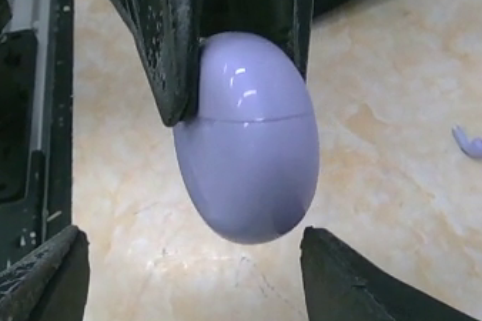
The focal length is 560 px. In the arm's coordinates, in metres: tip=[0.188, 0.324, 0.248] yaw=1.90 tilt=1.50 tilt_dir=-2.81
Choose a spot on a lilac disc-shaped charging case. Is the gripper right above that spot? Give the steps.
Lilac disc-shaped charging case: at (247, 151)
Going straight down, the gripper lands at: (199, 238)
Offset right in the picture ≈ 0.015 m
Offset up in the picture ≈ -0.004 m
Picture right, in the arm's axes = (cos(yaw), sin(yaw)) = (cos(1.90), sin(1.90)) = (-0.323, 0.946)
Picture up, in the arm's axes = (-sin(yaw), cos(yaw)) = (-0.946, -0.323)
Move = offset right * picture right + offset up * picture up = 0.015 * (-0.323, 0.946) + (-0.004) * (-0.946, -0.323) = (-0.001, 0.015) m
Target = tip + move = (0.188, 0.324) + (-0.001, 0.015) = (0.187, 0.339) m
Distance to move = sqrt((-0.001)^2 + 0.015^2) = 0.015 m
Lined up (within 0.02 m)? 0.015 < 0.02, so yes
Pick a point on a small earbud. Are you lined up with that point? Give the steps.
Small earbud: at (475, 147)
Going straight down, the gripper lands at: (199, 238)
Offset right in the picture ≈ 0.180 m
Offset up in the picture ≈ 0.180 m
Picture right, in the arm's axes = (cos(yaw), sin(yaw)) = (cos(1.90), sin(1.90)) = (-0.323, 0.946)
Picture up, in the arm's axes = (-sin(yaw), cos(yaw)) = (-0.946, -0.323)
Move = offset right * picture right + offset up * picture up = 0.180 * (-0.323, 0.946) + 0.180 * (-0.946, -0.323) = (-0.228, 0.112) m
Target = tip + move = (0.188, 0.324) + (-0.228, 0.112) = (-0.040, 0.436) m
Distance to move = sqrt((-0.228)^2 + 0.112^2) = 0.254 m
Lined up (within 0.02 m)? 0.254 >= 0.02, so no
